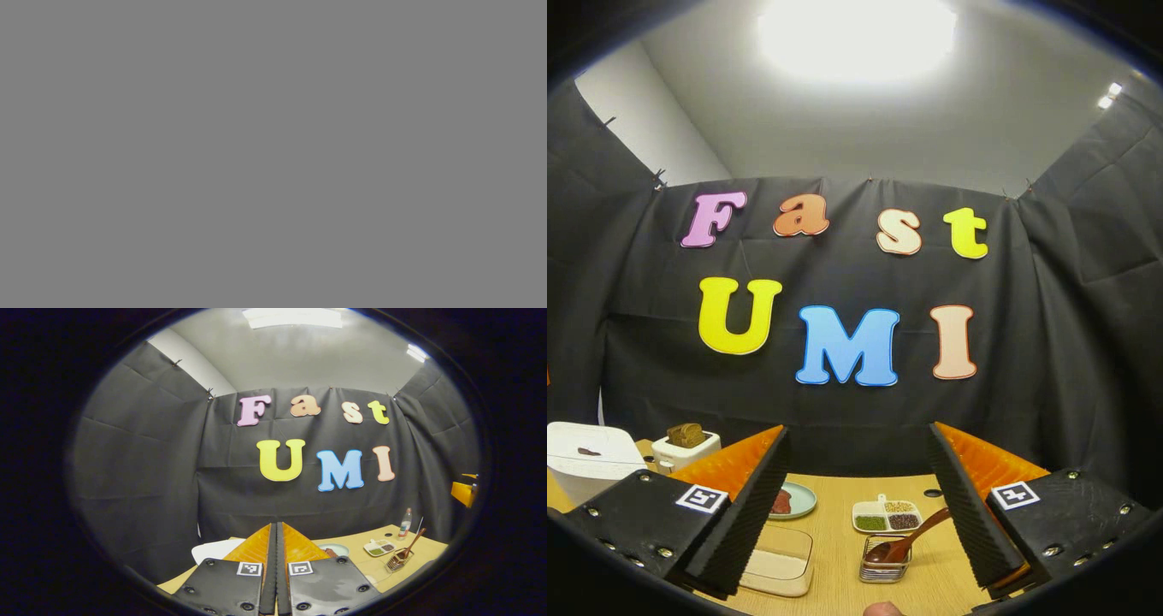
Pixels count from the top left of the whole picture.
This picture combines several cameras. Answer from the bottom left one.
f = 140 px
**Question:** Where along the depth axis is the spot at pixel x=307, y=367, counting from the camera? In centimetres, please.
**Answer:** 186.2 centimetres, roughly.

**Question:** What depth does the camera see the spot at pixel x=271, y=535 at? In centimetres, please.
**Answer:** Depth: 10.7 centimetres.

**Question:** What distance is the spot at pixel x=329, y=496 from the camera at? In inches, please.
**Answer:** Approximately 34.5 inches.

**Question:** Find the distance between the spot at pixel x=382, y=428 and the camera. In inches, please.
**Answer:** I'd estimate 33.3 inches.

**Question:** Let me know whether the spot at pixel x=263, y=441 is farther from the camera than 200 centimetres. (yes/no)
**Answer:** no

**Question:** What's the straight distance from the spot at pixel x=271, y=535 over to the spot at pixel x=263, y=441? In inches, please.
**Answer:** The distance is about 38.2 inches.

